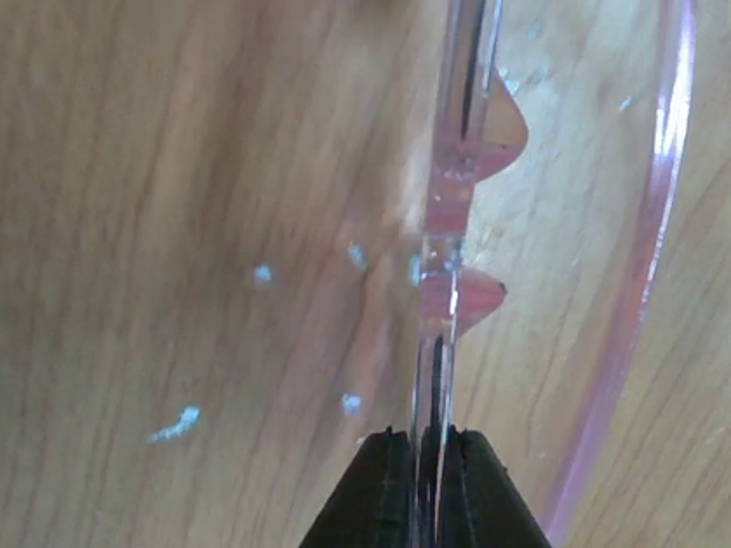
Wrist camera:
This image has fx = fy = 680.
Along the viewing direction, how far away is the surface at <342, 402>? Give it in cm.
around 13.3 centimeters
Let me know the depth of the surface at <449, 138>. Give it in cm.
around 11.0 centimeters
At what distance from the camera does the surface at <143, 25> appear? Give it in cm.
around 9.4 centimeters
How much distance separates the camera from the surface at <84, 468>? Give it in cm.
around 12.9 centimeters
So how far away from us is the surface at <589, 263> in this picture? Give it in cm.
around 12.8 centimeters
